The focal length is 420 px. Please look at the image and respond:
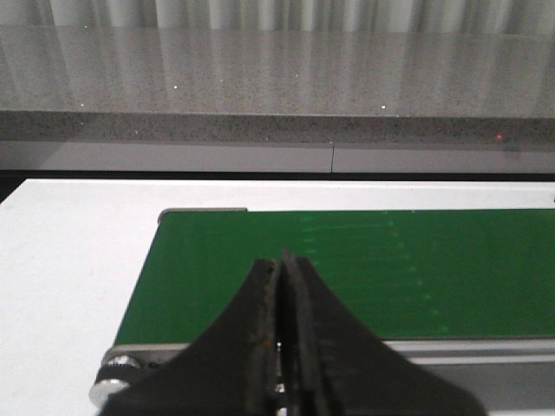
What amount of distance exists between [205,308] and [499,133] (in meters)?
0.449

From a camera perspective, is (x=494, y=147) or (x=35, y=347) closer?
(x=35, y=347)

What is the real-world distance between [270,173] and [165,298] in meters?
0.323

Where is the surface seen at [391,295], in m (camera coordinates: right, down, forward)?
(0.079, 0.075, 0.299)

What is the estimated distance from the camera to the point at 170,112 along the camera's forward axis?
54.3cm

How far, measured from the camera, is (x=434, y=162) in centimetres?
58.7

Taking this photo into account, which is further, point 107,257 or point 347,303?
point 107,257

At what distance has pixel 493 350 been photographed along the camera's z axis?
0.269 m

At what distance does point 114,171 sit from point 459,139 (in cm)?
46.4

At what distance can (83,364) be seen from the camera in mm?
328

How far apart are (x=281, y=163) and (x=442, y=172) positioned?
0.739 ft

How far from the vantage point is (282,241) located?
0.353 m

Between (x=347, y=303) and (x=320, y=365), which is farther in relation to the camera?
(x=347, y=303)

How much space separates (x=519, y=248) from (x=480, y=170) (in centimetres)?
27.1

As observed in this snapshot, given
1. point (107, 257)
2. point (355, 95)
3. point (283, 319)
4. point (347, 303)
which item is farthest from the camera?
point (355, 95)

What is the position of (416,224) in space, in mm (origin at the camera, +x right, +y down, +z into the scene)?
(122, 31, 376)

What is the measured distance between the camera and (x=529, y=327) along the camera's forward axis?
0.900ft

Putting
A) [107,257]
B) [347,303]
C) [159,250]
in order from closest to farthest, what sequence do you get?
[347,303]
[159,250]
[107,257]

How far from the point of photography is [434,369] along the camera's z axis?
0.279 metres

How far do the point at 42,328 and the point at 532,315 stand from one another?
0.373 meters

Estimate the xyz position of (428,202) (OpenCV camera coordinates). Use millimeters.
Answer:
(191, 17, 542)

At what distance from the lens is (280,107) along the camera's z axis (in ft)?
1.860

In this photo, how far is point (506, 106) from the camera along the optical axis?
57.7 centimetres
